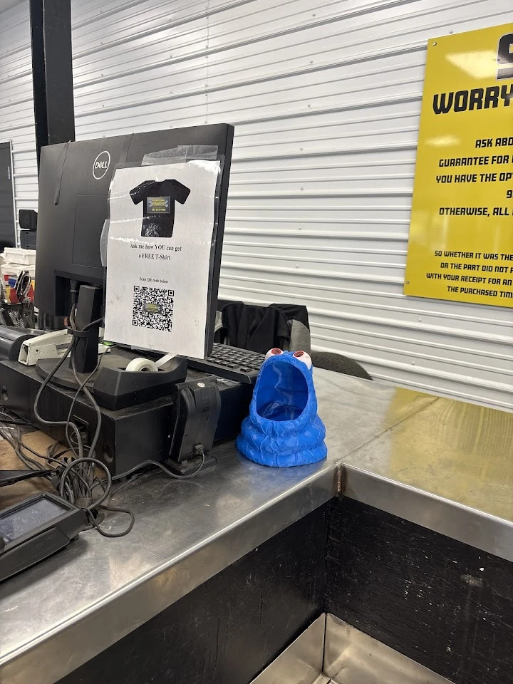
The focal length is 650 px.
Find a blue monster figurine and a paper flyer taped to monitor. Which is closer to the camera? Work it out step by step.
Blue monster figurine: at (283, 413), depth ≈ 106.0 cm
Paper flyer taped to monitor: at (160, 256), depth ≈ 90.2 cm
Compare the depths: 90.2 < 106.0
Closer to the camera: paper flyer taped to monitor
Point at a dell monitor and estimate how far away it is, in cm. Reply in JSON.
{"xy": [88, 209], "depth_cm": 101.0}
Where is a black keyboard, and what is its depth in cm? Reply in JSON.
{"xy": [230, 363], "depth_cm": 108.5}
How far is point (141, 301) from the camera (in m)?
0.924
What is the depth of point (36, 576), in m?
0.727
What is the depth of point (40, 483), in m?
0.896
